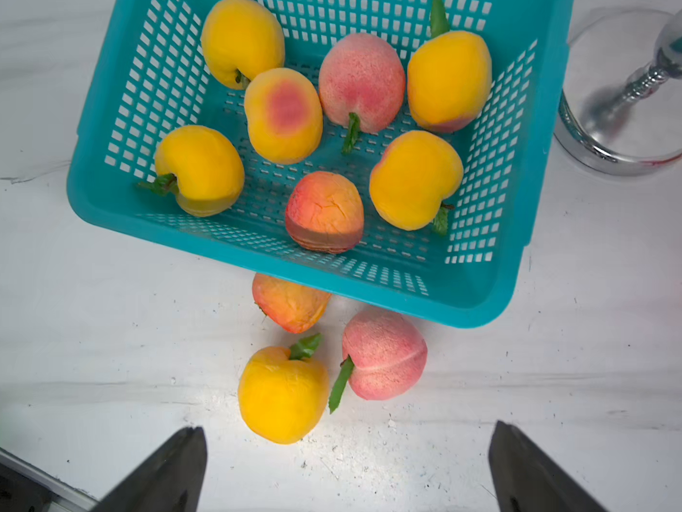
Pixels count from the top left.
Q1. In a top-to-bottom list of what's in the photo, would the reddish peach at (291, 302) be placed ahead of the yellow peach at (284, 394)?
A1. yes

Q2. If the gripper visits the reddish peach at (291, 302) and then comes home, is the homeward part of the trip rightward as seen from the wrist camera?
A2. yes

